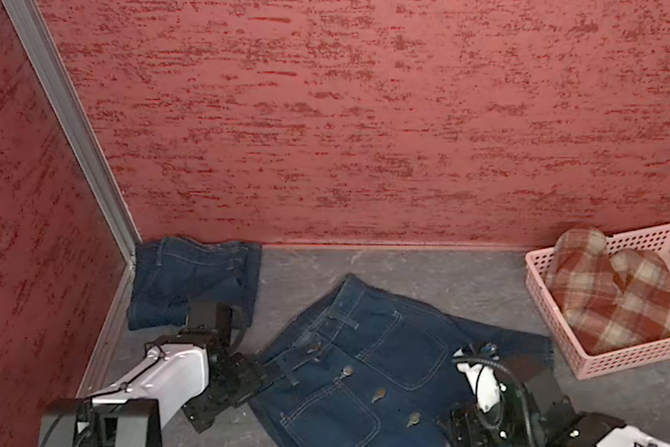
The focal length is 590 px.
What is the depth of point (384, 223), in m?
1.228
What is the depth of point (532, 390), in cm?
66.7
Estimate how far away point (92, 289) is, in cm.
111.7
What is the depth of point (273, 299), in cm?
115.3
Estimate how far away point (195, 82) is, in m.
0.983
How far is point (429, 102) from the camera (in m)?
1.005
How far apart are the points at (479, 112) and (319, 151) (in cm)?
29.6
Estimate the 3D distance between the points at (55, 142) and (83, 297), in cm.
27.7
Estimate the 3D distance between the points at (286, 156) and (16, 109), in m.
0.424
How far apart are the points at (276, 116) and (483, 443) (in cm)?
65.4
